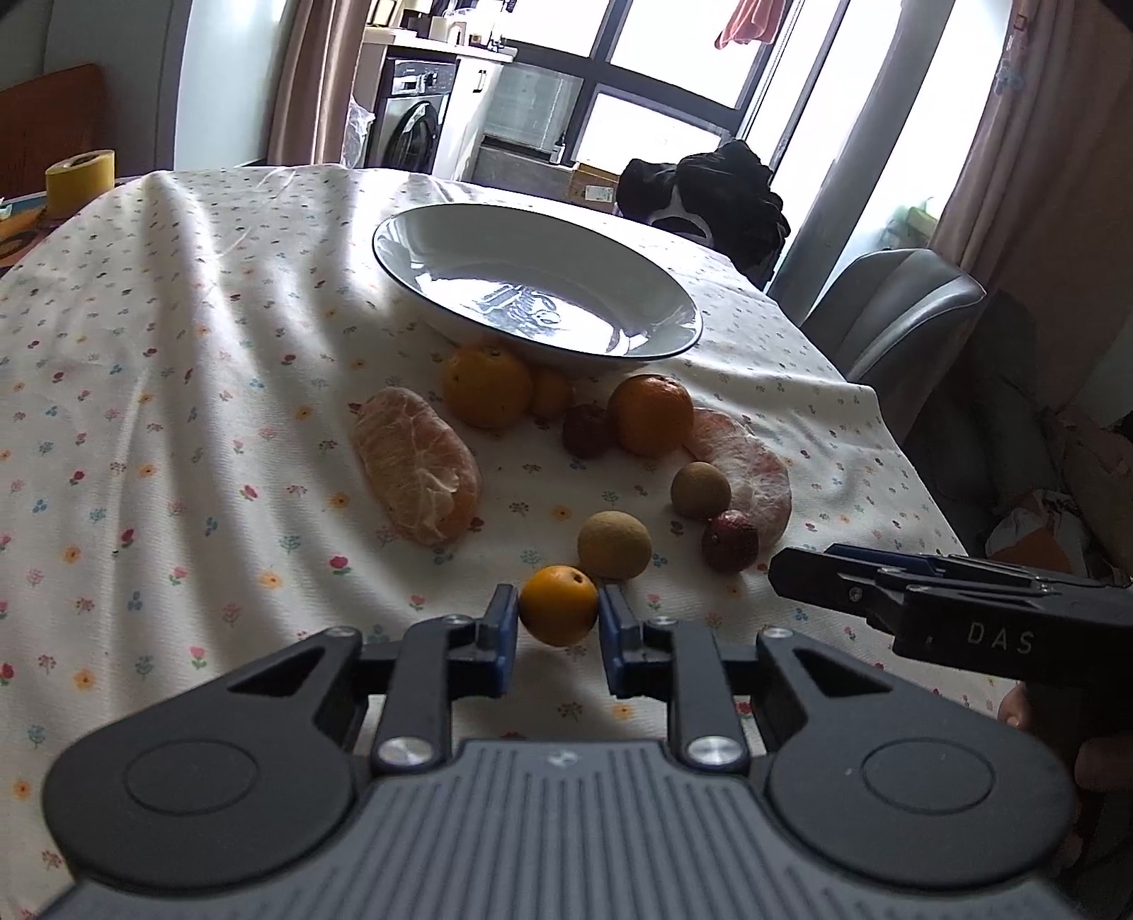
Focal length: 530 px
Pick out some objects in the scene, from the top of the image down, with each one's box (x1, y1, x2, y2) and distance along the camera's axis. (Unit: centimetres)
1. washing machine: [365, 56, 457, 173]; 141.9 cm
2. cardboard box: [566, 163, 619, 213]; 224.5 cm
3. white bowl: [373, 202, 702, 369]; 34.9 cm
4. gray chair: [801, 249, 985, 442]; 94.9 cm
5. orange: [442, 344, 534, 430]; 22.0 cm
6. orange: [608, 374, 694, 458]; 23.9 cm
7. peeled pomelo segment: [352, 387, 482, 547]; 18.3 cm
8. dark red round fruit: [562, 403, 615, 459]; 23.5 cm
9. peeled pomelo segment: [685, 407, 792, 551]; 24.4 cm
10. round tan fruit: [671, 461, 731, 521]; 22.6 cm
11. dark red round fruit: [701, 510, 760, 575]; 20.7 cm
12. round tan fruit: [577, 511, 653, 580]; 18.7 cm
13. orange: [518, 565, 598, 648]; 13.8 cm

